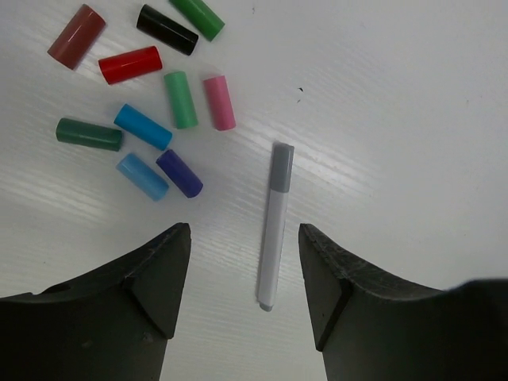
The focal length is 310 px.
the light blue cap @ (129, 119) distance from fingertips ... 85 millimetres
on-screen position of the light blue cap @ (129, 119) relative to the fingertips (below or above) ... above
